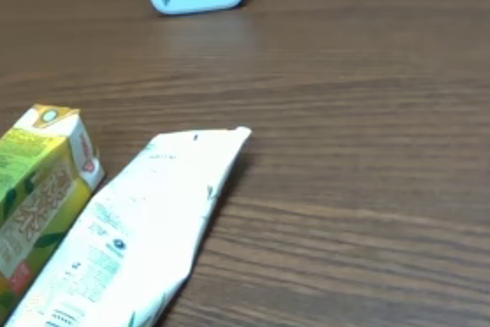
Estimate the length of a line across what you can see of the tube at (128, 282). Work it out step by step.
True size ≈ 5.8 cm
Edge pixels: (65, 239), (164, 307)
Apparent size = sqrt((164 - 65)^2 + (307 - 239)^2) = 120 px
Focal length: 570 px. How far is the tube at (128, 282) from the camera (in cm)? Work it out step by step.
Depth = focal length * true size / apparent size = 570 * 5.8 / 120 = 27.6 cm
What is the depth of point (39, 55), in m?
0.532
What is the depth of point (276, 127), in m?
0.382
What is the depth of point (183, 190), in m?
0.315
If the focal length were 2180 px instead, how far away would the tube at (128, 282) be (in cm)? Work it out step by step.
Depth = focal length * true size / apparent size = 2180 * 5.8 / 120 = 105.4 cm
